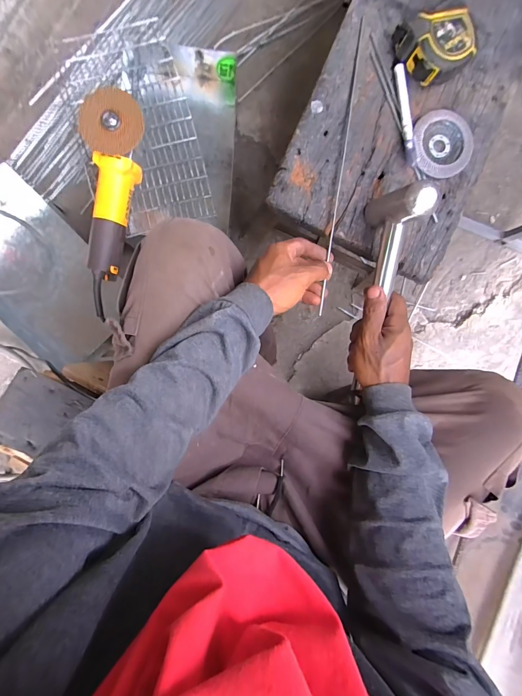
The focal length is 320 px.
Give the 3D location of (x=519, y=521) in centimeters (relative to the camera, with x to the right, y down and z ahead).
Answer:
(49.1, 33.0, 61.2)

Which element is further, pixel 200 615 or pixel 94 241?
pixel 94 241

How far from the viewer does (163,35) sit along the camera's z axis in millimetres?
763

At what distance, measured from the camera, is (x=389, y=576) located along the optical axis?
301 mm

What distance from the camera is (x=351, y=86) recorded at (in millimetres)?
406

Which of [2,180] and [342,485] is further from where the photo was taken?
[2,180]

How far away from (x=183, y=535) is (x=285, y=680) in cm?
22.0

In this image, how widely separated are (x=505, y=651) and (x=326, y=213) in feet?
2.680

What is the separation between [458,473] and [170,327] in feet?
1.178

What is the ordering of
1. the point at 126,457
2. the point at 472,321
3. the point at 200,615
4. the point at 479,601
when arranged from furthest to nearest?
1. the point at 472,321
2. the point at 479,601
3. the point at 126,457
4. the point at 200,615

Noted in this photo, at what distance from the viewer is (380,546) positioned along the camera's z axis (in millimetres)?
314

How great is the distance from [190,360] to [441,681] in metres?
0.317

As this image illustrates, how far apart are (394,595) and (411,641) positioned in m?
0.031

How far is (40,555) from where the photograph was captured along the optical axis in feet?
0.639

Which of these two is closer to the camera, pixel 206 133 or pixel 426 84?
pixel 426 84

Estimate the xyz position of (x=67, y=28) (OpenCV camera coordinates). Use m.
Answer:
(-0.451, -0.746, 0.753)

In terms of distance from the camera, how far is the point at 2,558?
0.596ft

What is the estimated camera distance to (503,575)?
1.979 feet

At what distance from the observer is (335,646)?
0.200 m

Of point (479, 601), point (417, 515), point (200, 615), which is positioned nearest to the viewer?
point (200, 615)

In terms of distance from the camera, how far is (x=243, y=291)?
13.21 inches

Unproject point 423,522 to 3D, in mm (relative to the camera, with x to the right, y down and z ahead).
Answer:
(158, 169, 314)

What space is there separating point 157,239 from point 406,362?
0.311 meters
